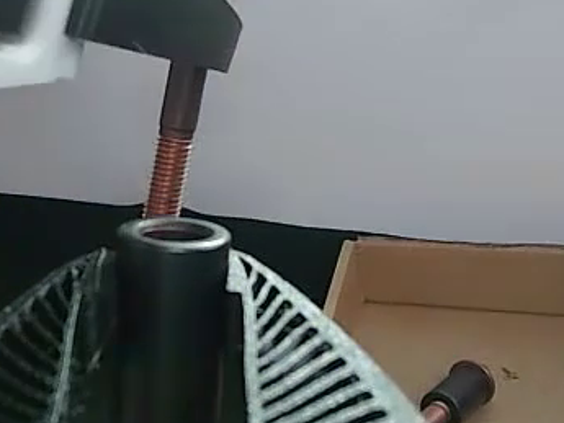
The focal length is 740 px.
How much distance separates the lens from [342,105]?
49.3cm

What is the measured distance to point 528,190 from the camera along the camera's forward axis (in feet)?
1.561

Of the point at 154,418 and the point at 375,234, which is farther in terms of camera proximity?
the point at 375,234

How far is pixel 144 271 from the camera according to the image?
0.405 feet

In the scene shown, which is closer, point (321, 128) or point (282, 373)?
point (282, 373)

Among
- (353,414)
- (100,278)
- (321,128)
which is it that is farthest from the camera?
(321,128)

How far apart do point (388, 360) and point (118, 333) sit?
28.2 cm

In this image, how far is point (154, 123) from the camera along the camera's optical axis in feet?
1.802

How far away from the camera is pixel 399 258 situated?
426mm

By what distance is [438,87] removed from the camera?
469mm

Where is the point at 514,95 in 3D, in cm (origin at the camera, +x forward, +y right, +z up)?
(45.6, 13.5, 6.9)

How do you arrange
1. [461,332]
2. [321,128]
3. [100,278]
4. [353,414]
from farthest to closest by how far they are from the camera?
[321,128] → [461,332] → [100,278] → [353,414]

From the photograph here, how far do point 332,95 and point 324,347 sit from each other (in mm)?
397

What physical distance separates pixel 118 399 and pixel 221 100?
40.7cm

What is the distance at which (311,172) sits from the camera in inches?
20.48

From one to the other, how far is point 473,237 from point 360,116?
10.5 cm

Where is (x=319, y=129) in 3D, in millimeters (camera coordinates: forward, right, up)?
(506, 25, 55)

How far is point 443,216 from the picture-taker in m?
0.500

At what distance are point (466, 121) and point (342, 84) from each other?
79 mm

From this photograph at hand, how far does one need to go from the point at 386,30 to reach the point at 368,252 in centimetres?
14.1

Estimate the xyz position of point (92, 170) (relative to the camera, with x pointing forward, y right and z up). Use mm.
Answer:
(586, -152, 32)

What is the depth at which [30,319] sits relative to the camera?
107 millimetres

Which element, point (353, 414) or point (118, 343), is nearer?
point (353, 414)
